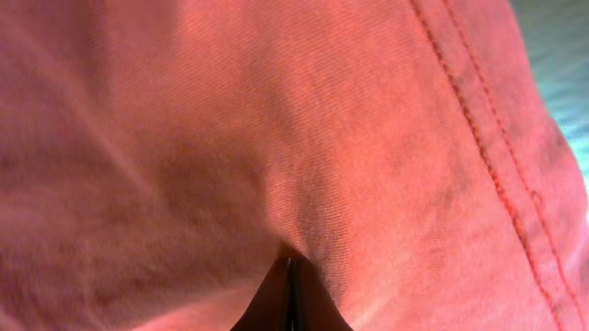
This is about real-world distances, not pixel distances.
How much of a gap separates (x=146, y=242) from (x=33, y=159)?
0.132ft

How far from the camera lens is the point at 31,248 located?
92mm

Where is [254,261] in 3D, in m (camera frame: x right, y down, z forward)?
(-0.011, 0.029, 0.090)

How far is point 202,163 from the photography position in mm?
86

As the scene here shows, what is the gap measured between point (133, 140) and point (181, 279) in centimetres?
4.5

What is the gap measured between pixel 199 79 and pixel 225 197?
3.4cm

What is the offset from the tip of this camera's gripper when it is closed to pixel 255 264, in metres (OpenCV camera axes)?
(-0.011, -0.005, -0.004)

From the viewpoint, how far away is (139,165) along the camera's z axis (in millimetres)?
87

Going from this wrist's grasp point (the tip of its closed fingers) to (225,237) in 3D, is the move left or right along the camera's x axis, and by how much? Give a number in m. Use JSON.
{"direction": "left", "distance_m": 0.020}

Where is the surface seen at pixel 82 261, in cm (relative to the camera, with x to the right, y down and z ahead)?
(-6.6, 3.1, 9.3)

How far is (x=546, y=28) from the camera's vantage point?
0.252 feet

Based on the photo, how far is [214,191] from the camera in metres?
0.088

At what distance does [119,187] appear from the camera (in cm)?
9.0

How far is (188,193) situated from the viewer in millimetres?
89

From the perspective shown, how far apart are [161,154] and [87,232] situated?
0.119 ft

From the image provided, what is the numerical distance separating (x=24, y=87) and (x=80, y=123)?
0.017m

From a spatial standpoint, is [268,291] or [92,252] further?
[92,252]

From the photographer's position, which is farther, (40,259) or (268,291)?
(40,259)

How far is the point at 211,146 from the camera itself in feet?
0.276

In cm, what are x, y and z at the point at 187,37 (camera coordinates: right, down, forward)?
(-2.6, -3.2, 7.4)

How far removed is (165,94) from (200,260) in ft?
0.164

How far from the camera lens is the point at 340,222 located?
0.277 feet

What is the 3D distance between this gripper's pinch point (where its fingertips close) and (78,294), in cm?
6.9
